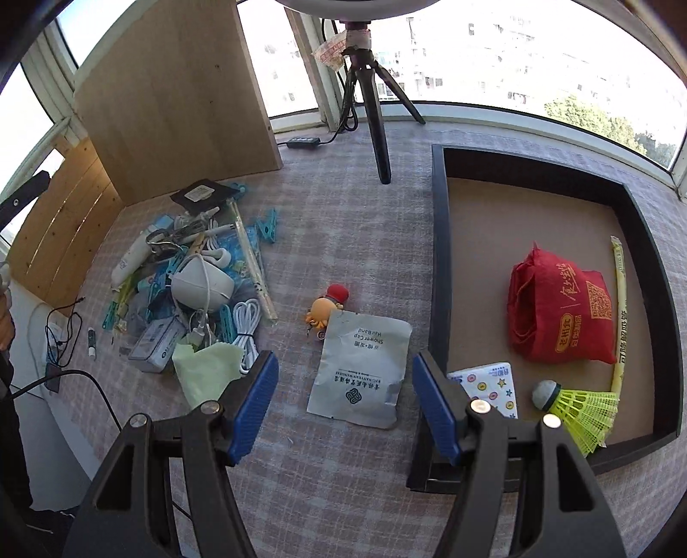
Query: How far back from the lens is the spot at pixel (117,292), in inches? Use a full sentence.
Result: From the lens, the spot at pixel (117,292) is about 14.5 inches away.
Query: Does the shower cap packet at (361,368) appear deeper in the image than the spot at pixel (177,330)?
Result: no
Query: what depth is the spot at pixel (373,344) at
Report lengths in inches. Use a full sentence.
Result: The camera sees the spot at pixel (373,344) at a depth of 8.9 inches.
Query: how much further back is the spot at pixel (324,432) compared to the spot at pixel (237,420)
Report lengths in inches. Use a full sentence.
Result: Relative to the camera, the spot at pixel (324,432) is deeper than the spot at pixel (237,420) by 5.3 inches.
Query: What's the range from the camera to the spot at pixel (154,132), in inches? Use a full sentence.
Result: The camera is separated from the spot at pixel (154,132) by 14.0 inches.
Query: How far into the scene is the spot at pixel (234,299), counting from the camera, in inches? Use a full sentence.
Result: From where the picture was taken, the spot at pixel (234,299) is about 11.1 inches away.
